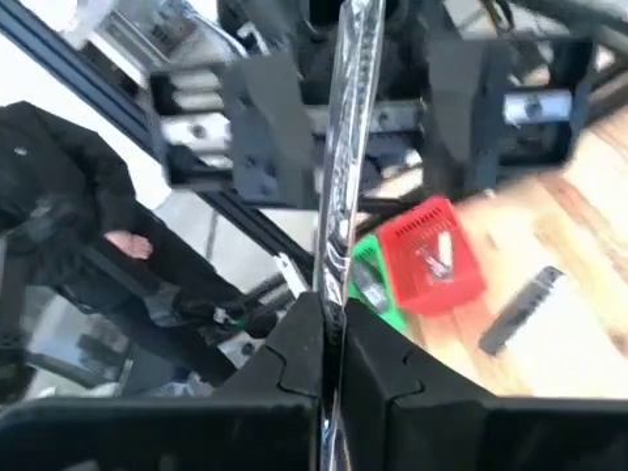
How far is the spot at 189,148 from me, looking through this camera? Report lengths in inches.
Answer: 7.7
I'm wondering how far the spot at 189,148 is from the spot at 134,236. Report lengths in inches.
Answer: 46.9
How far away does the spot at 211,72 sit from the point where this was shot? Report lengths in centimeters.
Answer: 17.8
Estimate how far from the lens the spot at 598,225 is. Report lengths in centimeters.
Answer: 51.3
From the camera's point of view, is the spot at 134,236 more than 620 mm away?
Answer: Yep
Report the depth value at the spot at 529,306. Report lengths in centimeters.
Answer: 50.5
